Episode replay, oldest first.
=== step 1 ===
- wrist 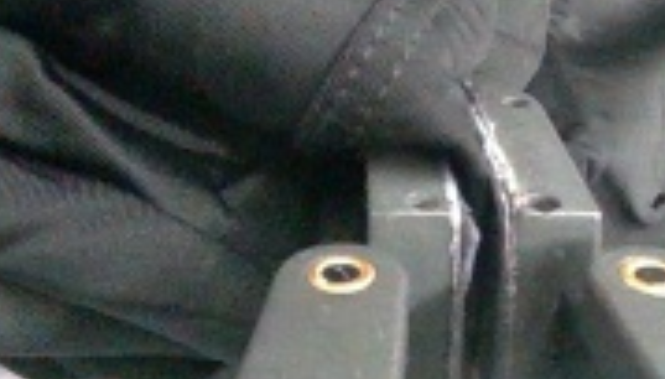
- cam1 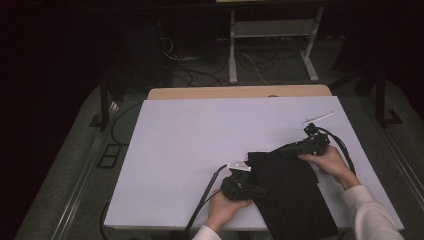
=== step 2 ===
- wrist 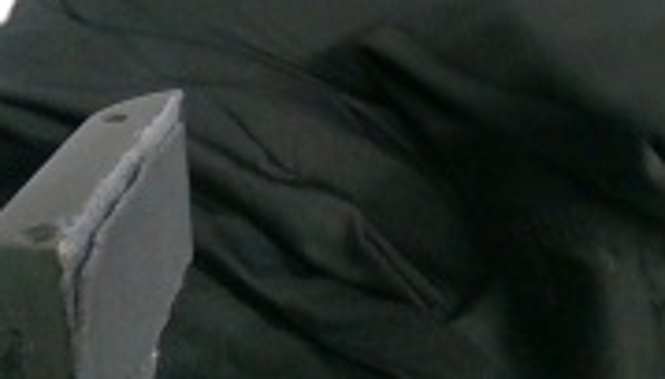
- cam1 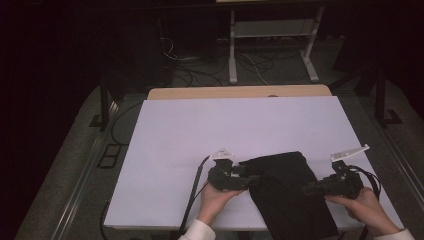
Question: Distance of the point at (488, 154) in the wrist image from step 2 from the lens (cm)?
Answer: The depth is 17.3 cm.

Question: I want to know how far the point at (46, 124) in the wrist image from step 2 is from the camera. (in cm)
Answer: Somewhere near 11.9 cm.

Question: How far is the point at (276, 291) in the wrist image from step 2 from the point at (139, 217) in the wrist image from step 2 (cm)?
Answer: I get 6.2 cm.

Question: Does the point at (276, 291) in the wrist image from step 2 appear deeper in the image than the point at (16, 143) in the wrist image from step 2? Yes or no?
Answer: yes

